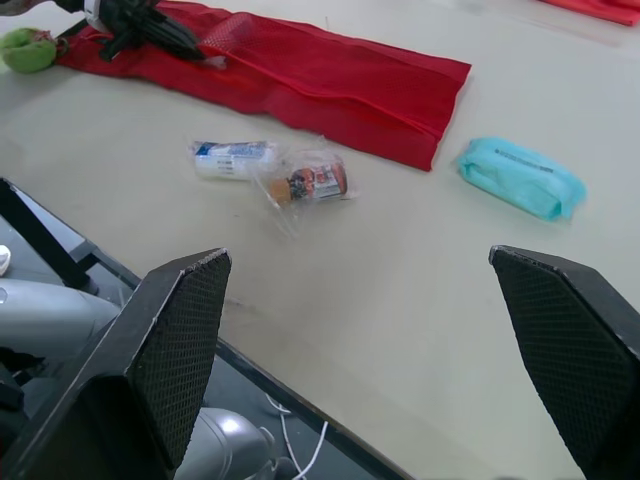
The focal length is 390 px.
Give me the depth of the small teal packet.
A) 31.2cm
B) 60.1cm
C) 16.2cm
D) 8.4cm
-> A
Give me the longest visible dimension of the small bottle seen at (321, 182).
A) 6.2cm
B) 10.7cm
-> A
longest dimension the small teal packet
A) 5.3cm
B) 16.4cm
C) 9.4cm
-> C
